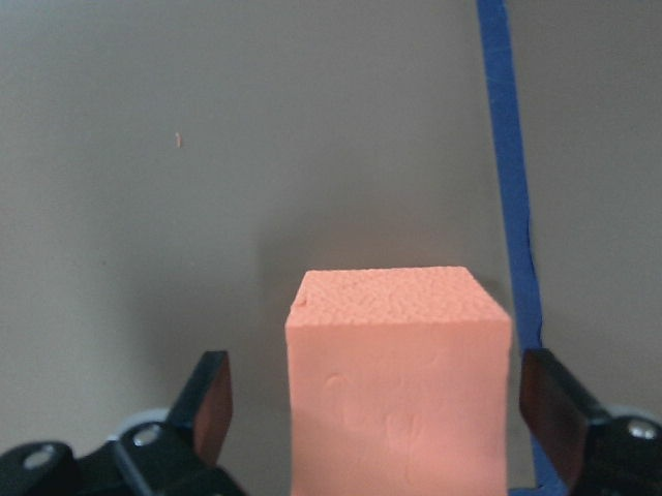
Operator: With y measured upward from the image's bottom edge, is the y of the blue tape near [494, 31] less than the y of the orange block near [398, 350]?
Robot: No.
Operator: Splitting the photo into two halves along a vertical line through the gripper, is the blue tape near [494, 31] found in the right or left part?
Robot: Right.
